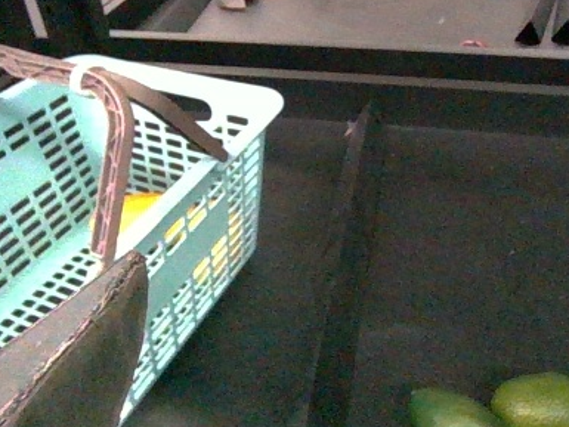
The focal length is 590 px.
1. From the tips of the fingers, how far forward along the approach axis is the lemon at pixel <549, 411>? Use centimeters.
21.3
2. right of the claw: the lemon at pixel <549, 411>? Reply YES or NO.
YES.
